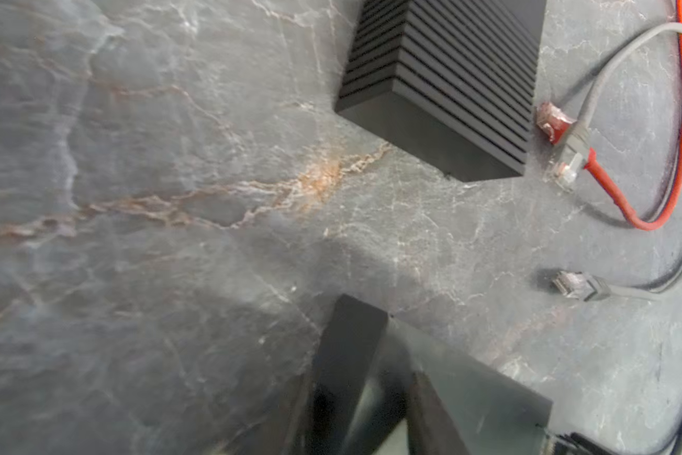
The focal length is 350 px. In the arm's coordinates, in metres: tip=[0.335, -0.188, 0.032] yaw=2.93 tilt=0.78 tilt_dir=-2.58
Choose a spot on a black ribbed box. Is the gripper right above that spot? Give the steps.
Black ribbed box: at (438, 78)
Going straight down, the gripper lands at: (349, 399)
Error right in the picture ~ 0.023 m
Error up in the picture ~ 0.082 m
Picture right, in the arm's axes = (cos(yaw), sin(yaw)) = (cos(2.93), sin(2.93)) = (-0.978, 0.210)
Picture up, in the arm's axes = (-sin(yaw), cos(yaw)) = (-0.210, -0.978)
Move = error right * picture right + error up * picture up = 0.023 * (-0.978, 0.210) + 0.082 * (-0.210, -0.978) = (-0.040, -0.075) m
Goal = tip + move = (0.335, -0.188) + (-0.040, -0.075) = (0.295, -0.263) m
Length of the move = sqrt((-0.040)**2 + (-0.075)**2) = 0.085 m
Lined up (within 0.02 m)? 0.085 >= 0.02, so no
